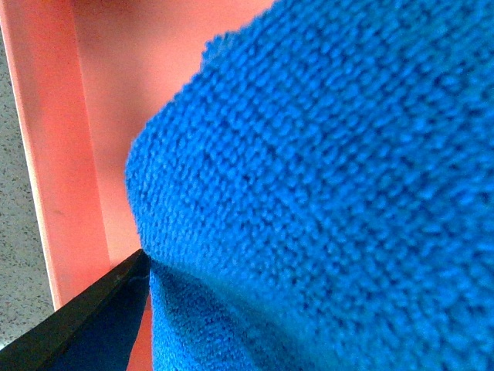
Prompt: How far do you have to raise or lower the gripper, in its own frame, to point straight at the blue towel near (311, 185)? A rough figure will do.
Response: up: 40 millimetres

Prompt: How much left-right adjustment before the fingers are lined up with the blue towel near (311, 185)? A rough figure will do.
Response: right: 5 millimetres

